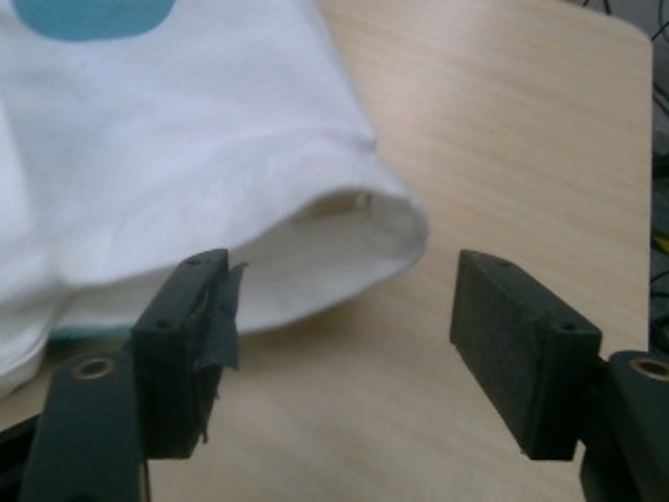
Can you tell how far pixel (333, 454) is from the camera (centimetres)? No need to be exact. 15 centimetres
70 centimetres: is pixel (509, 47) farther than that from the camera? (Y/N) N
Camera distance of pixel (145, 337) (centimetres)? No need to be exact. 7 centimetres
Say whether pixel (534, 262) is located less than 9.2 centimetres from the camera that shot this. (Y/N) N
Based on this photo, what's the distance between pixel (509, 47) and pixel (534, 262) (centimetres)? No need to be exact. 17 centimetres
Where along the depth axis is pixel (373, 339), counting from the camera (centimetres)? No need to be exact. 17 centimetres
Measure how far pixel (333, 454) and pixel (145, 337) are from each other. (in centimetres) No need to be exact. 10 centimetres
